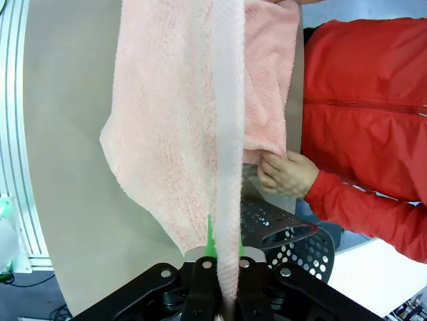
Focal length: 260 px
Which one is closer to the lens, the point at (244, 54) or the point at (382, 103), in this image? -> the point at (382, 103)
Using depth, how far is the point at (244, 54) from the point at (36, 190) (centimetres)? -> ~51.3 cm
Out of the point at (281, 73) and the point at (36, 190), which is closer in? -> the point at (36, 190)
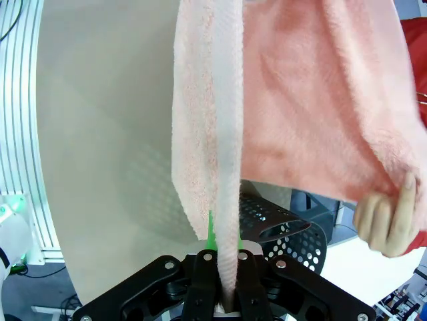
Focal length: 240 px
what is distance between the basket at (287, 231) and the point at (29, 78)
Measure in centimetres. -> ~72.7 cm
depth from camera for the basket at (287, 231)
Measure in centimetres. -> ~40.5 cm
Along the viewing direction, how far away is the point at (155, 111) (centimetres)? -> ~47.2 cm
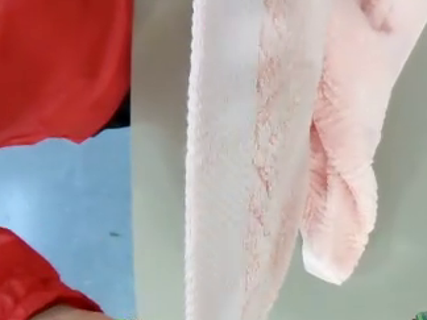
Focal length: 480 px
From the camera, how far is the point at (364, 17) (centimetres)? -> ~42.7 cm
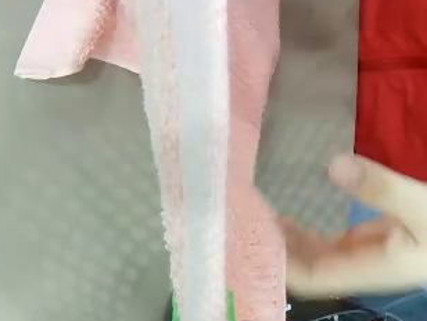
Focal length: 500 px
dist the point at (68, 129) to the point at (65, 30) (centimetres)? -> ~10.1 cm
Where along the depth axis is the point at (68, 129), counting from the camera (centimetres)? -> ~48.0 cm
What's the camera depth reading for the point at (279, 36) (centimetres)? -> ~53.2 cm
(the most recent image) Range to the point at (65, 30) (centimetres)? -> ~43.0 cm
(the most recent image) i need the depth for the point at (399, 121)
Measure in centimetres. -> ~52.5 cm
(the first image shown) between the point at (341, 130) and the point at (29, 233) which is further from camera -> the point at (29, 233)
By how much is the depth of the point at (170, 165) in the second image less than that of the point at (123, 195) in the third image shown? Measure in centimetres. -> 127.2 cm
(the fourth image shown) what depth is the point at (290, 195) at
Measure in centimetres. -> ~57.5 cm
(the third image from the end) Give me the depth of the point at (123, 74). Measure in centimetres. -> ~43.5 cm
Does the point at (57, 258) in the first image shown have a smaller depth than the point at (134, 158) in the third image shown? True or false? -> true
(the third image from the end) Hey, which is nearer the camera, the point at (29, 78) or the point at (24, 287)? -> the point at (29, 78)
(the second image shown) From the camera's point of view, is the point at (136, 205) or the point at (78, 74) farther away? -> the point at (136, 205)
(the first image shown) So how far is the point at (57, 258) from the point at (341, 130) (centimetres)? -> ~66.4 cm
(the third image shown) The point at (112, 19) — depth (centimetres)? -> ~56.7 cm
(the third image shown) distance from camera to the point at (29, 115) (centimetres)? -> ~52.8 cm
